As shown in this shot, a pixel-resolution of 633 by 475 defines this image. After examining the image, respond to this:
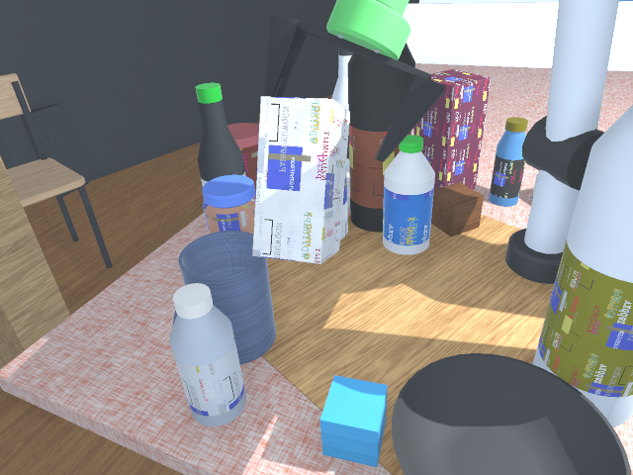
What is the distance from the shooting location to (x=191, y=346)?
0.378m

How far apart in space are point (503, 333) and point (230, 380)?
29.5 centimetres

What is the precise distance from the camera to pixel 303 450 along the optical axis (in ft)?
1.322

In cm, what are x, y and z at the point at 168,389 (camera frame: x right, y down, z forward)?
(-14.9, 15.3, 46.8)

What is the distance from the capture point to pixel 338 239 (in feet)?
1.512

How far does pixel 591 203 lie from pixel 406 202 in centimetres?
28.0

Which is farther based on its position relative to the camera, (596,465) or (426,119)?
(426,119)

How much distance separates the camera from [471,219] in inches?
26.60

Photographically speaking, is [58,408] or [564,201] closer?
[58,408]

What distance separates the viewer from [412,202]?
1.962 ft

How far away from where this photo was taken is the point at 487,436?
39.8cm

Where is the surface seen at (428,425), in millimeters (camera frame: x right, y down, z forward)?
(97, 161, 401)

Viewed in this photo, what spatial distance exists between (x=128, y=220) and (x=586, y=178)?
8.544ft

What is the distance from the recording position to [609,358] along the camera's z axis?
36.4 cm

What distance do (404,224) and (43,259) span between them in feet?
3.824

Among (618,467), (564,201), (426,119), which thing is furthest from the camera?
(426,119)

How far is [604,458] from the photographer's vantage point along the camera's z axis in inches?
13.76
